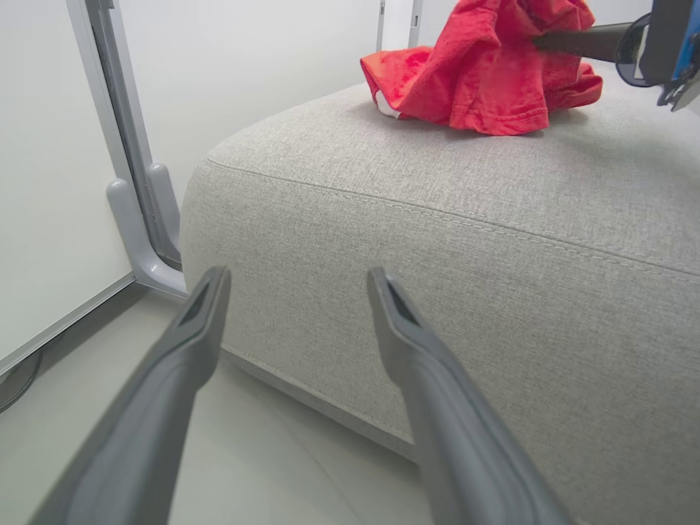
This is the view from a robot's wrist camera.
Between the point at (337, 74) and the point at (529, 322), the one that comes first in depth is the point at (529, 322).
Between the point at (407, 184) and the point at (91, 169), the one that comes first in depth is the point at (407, 184).
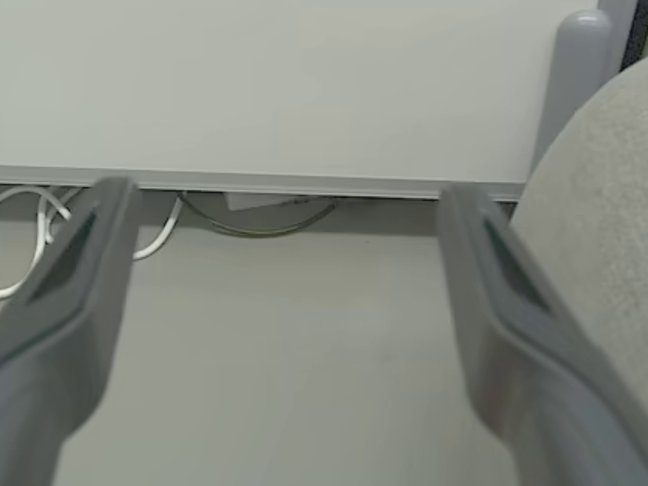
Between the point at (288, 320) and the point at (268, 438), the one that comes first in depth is the point at (268, 438).
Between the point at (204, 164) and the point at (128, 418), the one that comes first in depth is the point at (128, 418).
